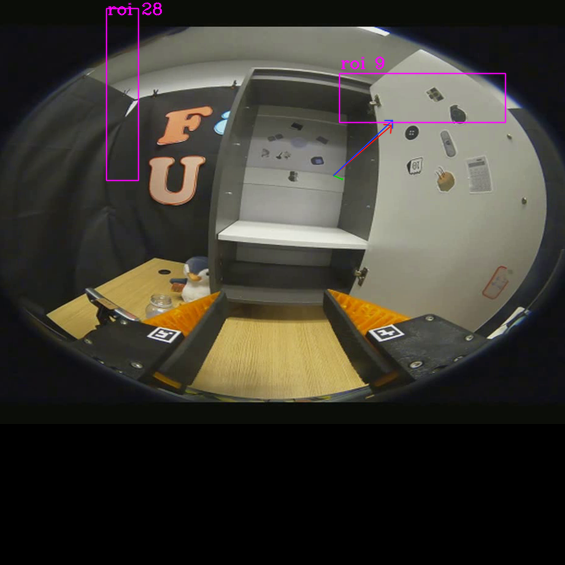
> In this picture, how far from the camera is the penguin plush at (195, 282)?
521 mm
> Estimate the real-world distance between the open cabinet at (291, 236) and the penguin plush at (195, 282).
338 mm
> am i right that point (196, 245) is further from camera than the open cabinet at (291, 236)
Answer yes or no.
Yes
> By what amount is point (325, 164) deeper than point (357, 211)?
159 mm
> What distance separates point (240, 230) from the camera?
573 mm
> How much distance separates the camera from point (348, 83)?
511 mm
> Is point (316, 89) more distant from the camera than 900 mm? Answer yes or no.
No
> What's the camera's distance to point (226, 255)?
604 mm
